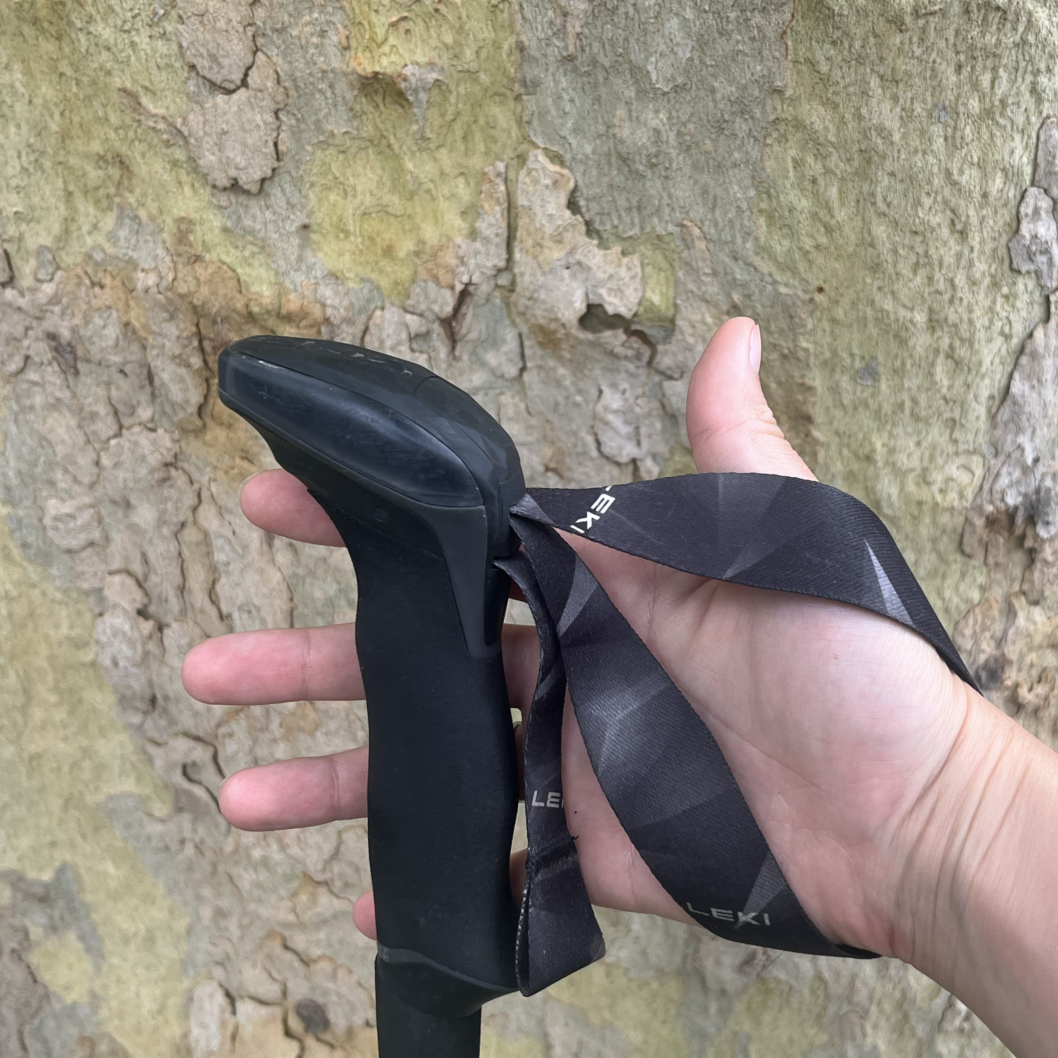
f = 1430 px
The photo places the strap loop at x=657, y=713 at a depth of 12.9 inches.
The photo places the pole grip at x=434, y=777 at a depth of 13.0 inches.
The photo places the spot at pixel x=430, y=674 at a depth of 12.9 inches.
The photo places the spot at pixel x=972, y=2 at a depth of 12.7 inches.
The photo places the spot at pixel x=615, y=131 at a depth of 13.8 inches.
